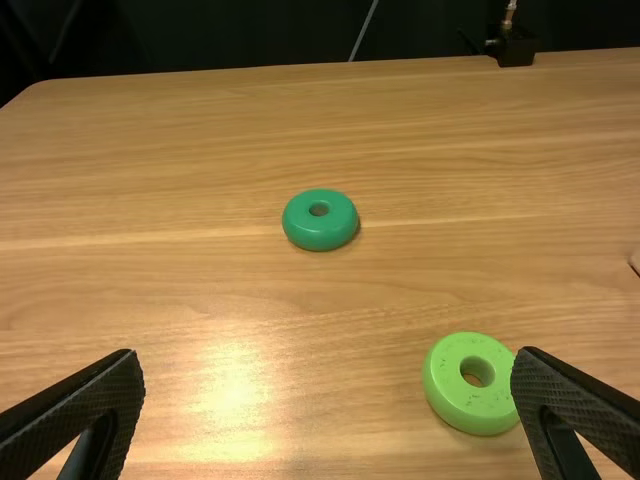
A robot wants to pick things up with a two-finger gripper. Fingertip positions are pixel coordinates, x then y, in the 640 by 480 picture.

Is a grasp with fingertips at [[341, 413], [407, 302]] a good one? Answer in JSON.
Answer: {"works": false, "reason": "misses"}

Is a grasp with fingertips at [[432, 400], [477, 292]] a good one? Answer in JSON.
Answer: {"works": false, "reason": "finger_hits_object"}

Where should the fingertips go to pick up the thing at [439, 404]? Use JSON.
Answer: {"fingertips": [[405, 356], [536, 427]]}

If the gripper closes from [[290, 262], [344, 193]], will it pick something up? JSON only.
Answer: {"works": true}

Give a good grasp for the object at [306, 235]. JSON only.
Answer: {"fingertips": [[270, 227], [370, 221]]}

